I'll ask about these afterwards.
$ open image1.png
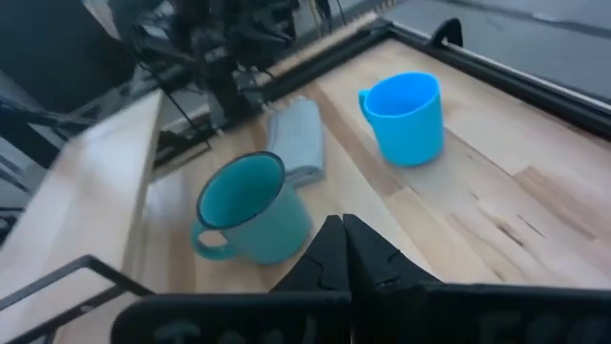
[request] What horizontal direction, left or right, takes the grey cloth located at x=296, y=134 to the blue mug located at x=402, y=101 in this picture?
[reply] Right.
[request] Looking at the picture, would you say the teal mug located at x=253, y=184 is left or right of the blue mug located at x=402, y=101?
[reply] Left.
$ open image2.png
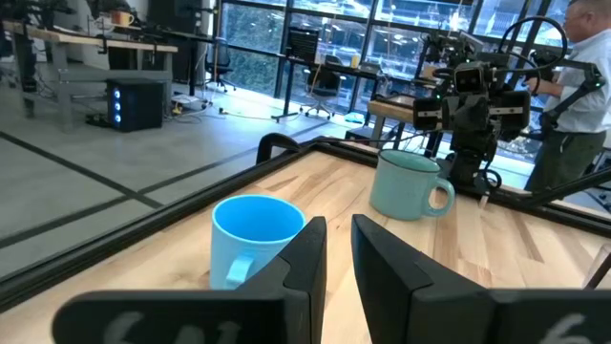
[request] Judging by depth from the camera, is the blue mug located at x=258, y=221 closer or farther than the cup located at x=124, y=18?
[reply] Closer.
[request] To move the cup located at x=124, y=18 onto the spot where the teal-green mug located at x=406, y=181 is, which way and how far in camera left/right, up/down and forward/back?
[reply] Right: 1985 millimetres, down: 1563 millimetres, back: 2527 millimetres.
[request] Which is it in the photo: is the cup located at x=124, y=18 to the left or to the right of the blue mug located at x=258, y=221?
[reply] Left.
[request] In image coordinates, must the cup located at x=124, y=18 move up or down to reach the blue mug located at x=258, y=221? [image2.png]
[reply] Down.
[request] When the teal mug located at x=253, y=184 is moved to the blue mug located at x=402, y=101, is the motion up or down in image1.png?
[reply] Up.
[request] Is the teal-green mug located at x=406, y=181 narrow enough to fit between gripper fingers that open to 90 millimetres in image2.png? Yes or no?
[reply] No.
